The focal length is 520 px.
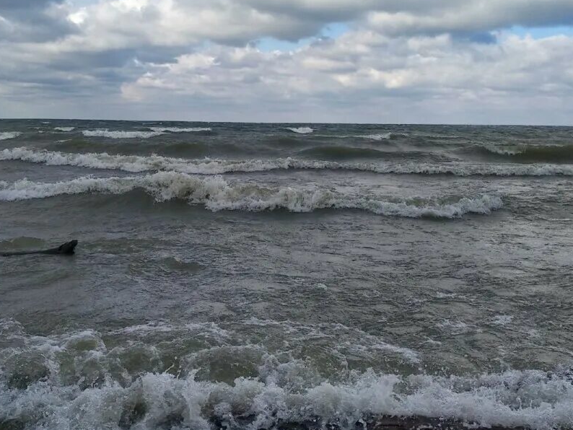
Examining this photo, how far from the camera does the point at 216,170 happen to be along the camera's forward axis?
21.9 metres

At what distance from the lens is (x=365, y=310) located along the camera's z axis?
6.86m

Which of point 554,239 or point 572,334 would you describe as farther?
point 554,239

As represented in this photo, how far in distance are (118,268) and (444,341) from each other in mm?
5323

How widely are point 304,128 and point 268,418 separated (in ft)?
164

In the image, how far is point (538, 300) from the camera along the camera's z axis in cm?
735

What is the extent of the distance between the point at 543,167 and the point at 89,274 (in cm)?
2108

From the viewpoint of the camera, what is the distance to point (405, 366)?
5241mm

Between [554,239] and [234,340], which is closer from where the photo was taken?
[234,340]

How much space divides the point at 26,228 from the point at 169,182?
13.7 ft

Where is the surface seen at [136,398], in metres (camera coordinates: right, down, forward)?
(-1.23, 1.50, 4.25)

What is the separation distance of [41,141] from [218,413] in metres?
32.9

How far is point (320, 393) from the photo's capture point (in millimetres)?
4339

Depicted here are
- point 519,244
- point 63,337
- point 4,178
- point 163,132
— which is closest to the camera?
point 63,337

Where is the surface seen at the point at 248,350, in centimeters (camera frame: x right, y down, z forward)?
(-40, 139, 541)

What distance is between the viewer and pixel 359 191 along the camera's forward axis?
55.2 feet

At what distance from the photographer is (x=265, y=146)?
3140cm

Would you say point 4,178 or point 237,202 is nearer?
point 237,202

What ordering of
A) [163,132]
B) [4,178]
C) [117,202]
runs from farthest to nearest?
[163,132] > [4,178] > [117,202]

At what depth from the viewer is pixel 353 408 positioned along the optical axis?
420 cm

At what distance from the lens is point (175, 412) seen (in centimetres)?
415

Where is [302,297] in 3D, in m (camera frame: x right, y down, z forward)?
(0.22, 1.15, 7.34)

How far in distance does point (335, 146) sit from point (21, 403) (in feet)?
87.5
